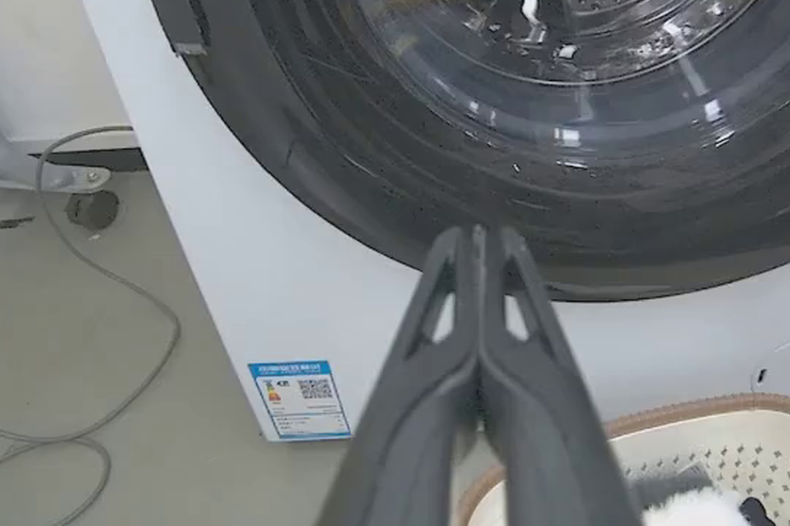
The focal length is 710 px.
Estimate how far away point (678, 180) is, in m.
0.451
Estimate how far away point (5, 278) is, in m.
0.939
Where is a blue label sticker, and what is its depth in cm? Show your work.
Position in the image: (298, 393)
Endpoints: (262, 402), (339, 398)
Apparent size = √((339 - 262)² + (402 - 398)²) = 77 px
Physical size ≈ 6.8 cm
Depth = focal length × physical size / apparent size = 710 × 6.8 / 77 = 62.7 cm
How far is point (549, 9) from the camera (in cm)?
44.6
